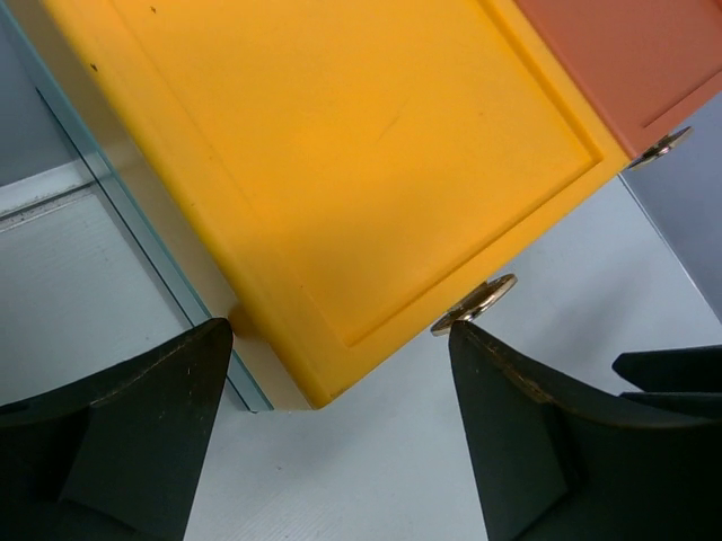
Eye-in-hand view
Measured at the fingertips, my distance to the yellow drawer at [359, 154] is 57 mm.
With the gripper as reference, the brass knob at [490, 292] sits to the right.
Looking down the gripper's axis, the fingertips are behind the brass knob at [490, 292] by 23 mm.
